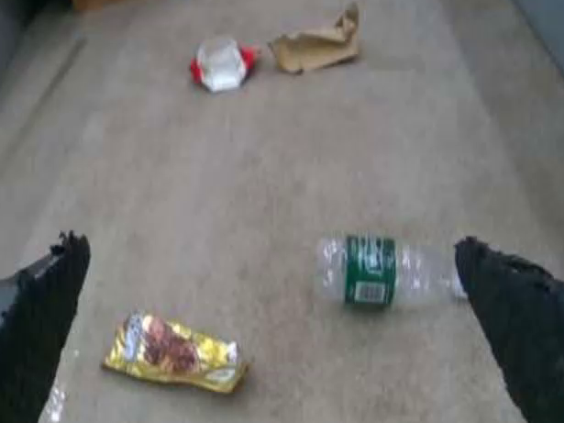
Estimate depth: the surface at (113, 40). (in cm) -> It's roughly 126.8 cm from the lens.
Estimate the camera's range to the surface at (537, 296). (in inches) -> Roughly 3.9 in.
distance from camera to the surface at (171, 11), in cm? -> About 131.8 cm.
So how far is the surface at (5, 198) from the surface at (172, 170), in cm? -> 36.2 cm
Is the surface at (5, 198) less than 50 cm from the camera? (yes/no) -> no
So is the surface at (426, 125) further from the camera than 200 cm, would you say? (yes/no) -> no
